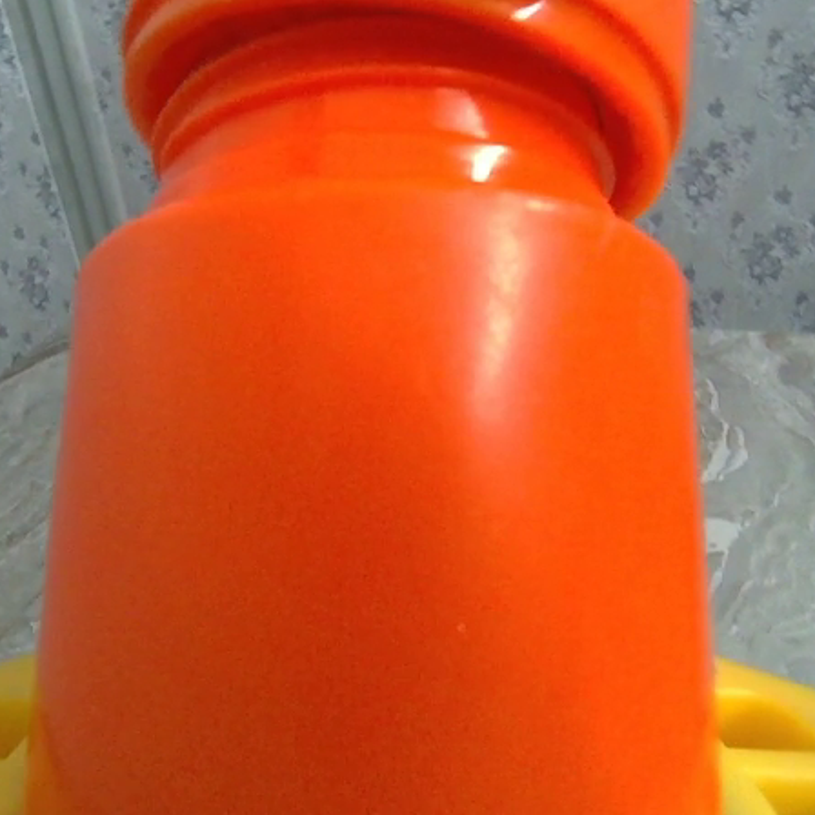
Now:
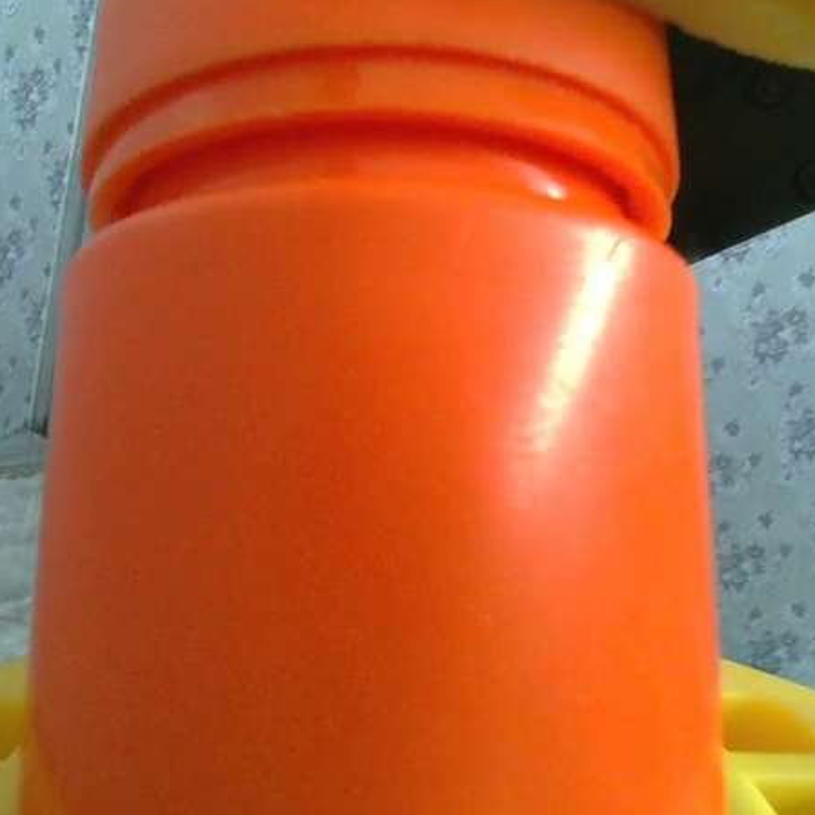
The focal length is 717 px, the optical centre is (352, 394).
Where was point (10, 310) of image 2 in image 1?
[15, 189]
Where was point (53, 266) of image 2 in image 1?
[40, 131]
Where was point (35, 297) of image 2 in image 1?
[36, 170]
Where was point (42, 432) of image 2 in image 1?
hidden
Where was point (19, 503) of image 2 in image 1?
hidden
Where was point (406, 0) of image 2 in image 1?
out of view
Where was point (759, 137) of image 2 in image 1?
out of view
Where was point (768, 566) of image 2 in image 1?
out of view
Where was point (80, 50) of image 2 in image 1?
out of view
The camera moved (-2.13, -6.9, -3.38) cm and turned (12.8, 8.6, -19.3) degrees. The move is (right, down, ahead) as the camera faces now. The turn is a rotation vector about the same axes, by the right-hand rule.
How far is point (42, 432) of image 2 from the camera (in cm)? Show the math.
Same point in image 1: hidden, so can't triangulate
Depth ≈ 71.8 cm
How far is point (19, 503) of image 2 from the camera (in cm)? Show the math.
Same point in image 1: hidden, so can't triangulate
Depth ≈ 56.2 cm
